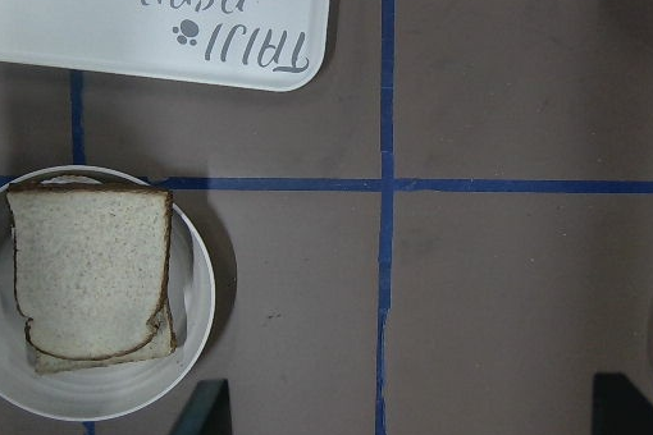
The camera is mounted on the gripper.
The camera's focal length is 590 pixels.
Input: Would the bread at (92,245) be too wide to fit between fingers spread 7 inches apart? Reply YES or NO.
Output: NO
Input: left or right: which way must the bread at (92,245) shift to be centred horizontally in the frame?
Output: right
